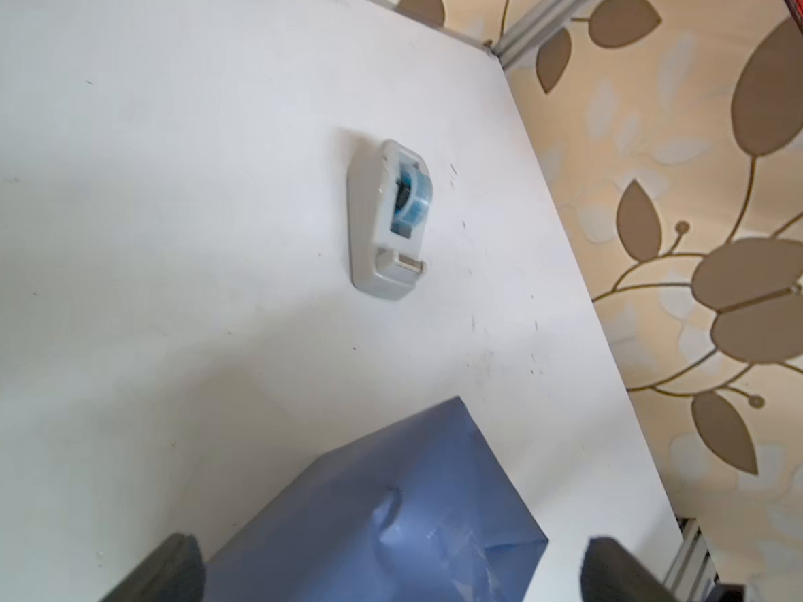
The actual length of the white tape dispenser at pixel [388, 184] is close to 12 cm.
The breadth of the white tape dispenser at pixel [388, 184] is about 6 cm.
From the lens, the white tape dispenser at pixel [388, 184] is about 36 cm away.
